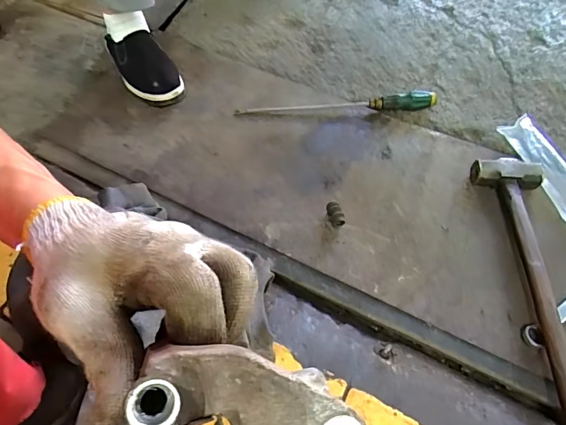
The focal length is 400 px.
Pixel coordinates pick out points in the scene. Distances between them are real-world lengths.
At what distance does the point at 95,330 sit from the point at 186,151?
558 mm

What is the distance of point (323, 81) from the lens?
829 millimetres

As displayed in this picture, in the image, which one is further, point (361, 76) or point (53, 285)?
point (361, 76)

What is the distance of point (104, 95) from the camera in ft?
2.68

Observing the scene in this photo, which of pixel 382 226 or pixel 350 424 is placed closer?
pixel 350 424

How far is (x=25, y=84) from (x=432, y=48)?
0.87 metres

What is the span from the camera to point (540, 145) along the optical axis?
68.3cm

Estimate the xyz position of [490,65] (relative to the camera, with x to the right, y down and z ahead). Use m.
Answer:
(0.429, -0.303, 0.821)

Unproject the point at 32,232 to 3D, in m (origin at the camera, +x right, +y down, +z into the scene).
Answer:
(-0.155, 0.012, 0.245)

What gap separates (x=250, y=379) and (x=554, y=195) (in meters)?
0.66

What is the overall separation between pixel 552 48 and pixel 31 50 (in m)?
1.14

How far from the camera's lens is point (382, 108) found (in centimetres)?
76.7

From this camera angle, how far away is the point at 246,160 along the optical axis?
2.342 feet

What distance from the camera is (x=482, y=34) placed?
2.866 feet

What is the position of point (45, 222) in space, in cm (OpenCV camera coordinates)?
(-14.8, 0.6, 24.7)

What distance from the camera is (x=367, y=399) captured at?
478 millimetres

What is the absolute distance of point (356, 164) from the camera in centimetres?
69.9

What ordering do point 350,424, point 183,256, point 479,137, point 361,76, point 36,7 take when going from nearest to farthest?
point 350,424 → point 183,256 → point 479,137 → point 361,76 → point 36,7

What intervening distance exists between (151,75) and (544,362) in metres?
0.80

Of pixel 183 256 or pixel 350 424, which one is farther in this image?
pixel 183 256

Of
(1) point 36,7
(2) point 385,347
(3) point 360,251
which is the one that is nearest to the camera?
(2) point 385,347

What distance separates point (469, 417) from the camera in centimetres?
47.1

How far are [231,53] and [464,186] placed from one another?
570 mm
